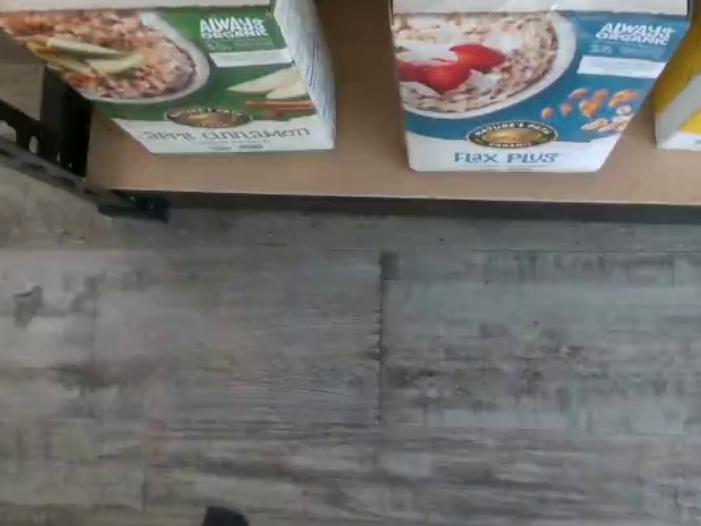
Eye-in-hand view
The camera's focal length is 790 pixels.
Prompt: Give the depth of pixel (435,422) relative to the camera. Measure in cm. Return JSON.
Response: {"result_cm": 59.3}

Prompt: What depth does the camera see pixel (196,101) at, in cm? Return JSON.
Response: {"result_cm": 44.3}

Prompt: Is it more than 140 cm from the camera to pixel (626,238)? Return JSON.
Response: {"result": false}

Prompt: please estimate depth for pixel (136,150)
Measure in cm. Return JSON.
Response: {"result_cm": 56.2}

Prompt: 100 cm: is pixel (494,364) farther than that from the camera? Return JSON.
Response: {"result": false}

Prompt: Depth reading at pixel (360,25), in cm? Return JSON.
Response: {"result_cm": 55.4}

